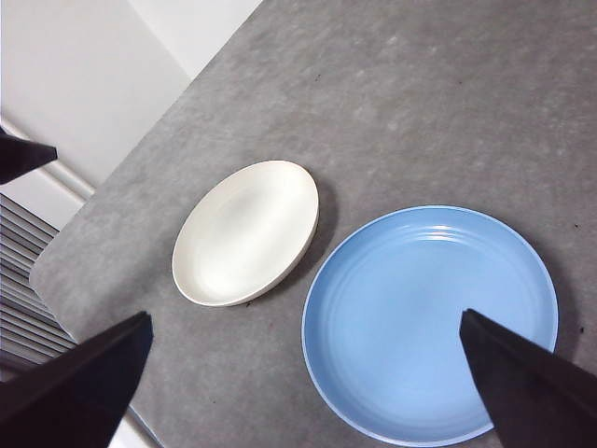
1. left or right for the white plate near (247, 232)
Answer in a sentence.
Relative to my fingers, the white plate near (247, 232) is on my left.
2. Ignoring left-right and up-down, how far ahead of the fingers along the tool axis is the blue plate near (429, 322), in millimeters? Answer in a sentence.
Counting only the direction the gripper points, the blue plate near (429, 322) is ahead of the jaw tips by 184 mm.
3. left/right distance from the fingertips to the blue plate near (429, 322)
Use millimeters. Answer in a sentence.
In the left-right direction, the blue plate near (429, 322) is displaced from the claw by 99 mm to the right.
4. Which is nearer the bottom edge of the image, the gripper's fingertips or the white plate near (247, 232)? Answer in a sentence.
The gripper's fingertips are nearer the bottom of the image than the white plate near (247, 232).
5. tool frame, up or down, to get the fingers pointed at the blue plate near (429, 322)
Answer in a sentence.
To aim directly at the blue plate near (429, 322), the end effector must shift, in its own frame, down.
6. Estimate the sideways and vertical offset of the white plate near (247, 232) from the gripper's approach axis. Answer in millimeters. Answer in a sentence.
To line the gripper up with the white plate near (247, 232) in its own frame, it should move 71 mm to the left and 123 mm down.
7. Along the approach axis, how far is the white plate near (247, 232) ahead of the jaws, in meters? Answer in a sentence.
The axial distance from the jaws to the white plate near (247, 232) is 0.366 m.
